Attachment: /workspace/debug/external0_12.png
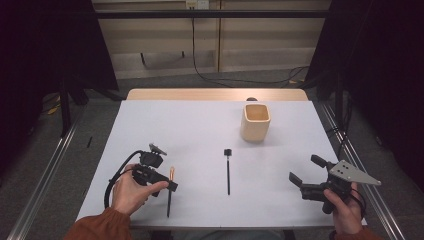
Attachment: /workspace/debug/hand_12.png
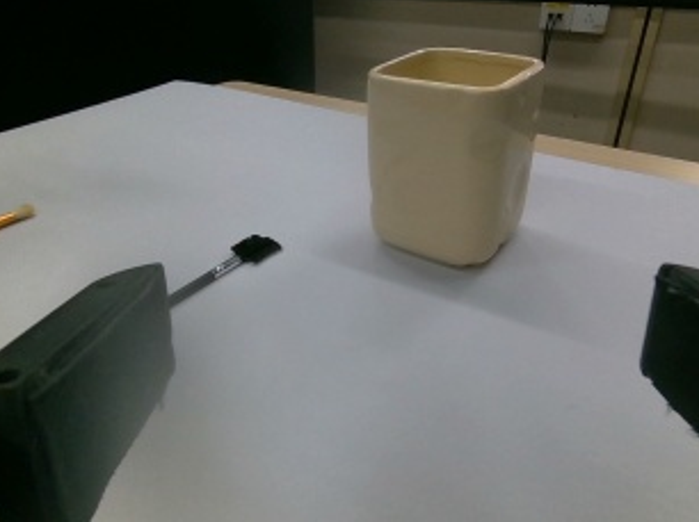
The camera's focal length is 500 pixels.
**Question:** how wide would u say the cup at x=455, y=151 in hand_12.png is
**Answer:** ~95 mm

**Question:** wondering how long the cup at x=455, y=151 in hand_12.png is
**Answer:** ~138 mm

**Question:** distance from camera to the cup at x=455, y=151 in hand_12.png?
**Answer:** ~257 mm

